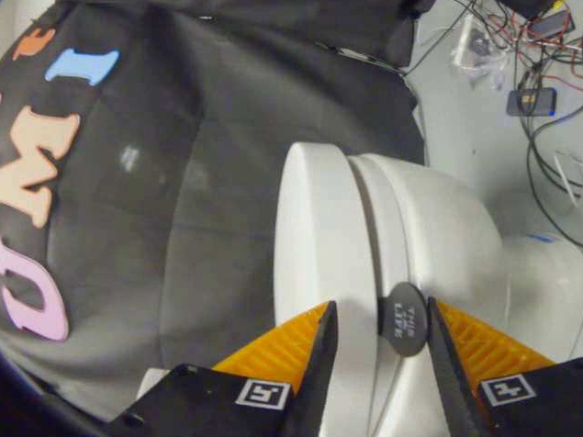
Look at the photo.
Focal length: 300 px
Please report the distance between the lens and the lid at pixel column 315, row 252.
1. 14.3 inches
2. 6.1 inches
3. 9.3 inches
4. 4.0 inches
2

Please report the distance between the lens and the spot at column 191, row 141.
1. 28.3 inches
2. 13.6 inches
1

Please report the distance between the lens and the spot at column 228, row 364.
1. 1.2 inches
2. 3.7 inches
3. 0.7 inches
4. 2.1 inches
2

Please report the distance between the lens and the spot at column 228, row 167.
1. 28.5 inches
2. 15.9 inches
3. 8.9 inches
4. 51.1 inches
1

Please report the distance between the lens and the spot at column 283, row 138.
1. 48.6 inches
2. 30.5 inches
2

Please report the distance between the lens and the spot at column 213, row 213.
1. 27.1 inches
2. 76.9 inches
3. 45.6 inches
1

